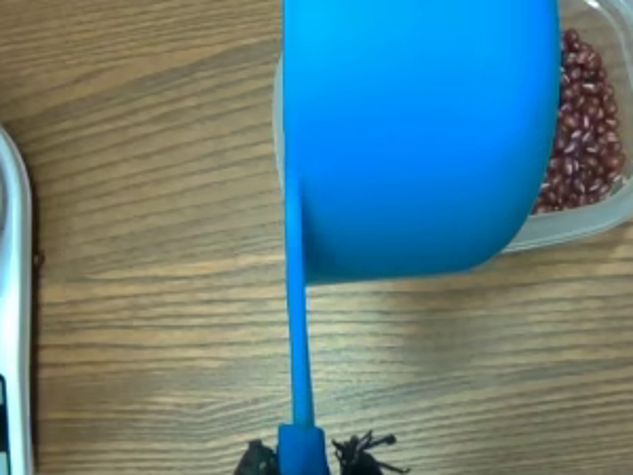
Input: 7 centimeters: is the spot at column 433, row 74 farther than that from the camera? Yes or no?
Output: yes
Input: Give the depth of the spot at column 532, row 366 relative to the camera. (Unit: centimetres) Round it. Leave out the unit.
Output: 33
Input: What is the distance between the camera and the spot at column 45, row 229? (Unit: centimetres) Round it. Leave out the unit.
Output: 38
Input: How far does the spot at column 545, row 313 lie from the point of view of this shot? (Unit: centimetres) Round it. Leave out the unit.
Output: 33
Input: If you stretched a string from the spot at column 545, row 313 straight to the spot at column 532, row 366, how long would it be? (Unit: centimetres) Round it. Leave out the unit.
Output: 3
